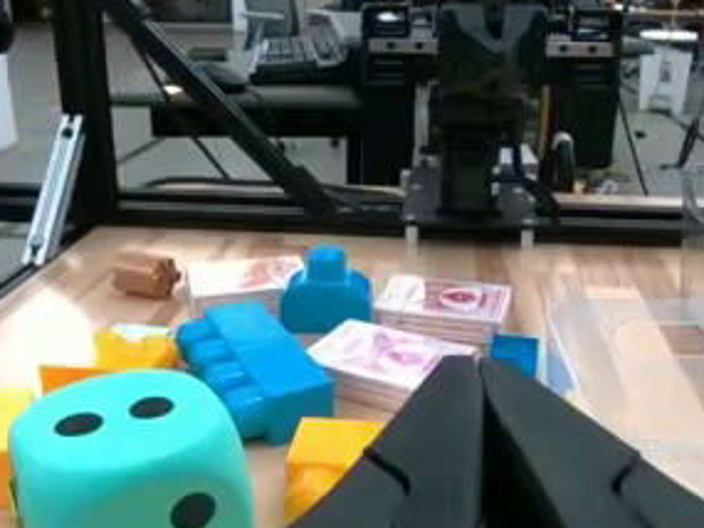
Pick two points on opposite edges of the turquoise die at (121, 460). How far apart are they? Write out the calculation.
Physical size ≈ 8.2 cm
Endpoints: (13, 460), (245, 460)
Apparent size = 245 - 13 = 232 px
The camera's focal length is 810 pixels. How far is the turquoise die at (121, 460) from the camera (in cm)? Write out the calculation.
Distance = focal length · physical size / apparent size = 810 · 8.2 / 232 = 28.6 cm
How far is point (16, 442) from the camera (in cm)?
29.6
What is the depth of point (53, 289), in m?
0.624
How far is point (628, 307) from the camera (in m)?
0.617
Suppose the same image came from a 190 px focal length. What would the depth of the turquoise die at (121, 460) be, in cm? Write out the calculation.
Distance = focal length · physical size / apparent size = 190 · 8.2 / 232 = 6.7 cm
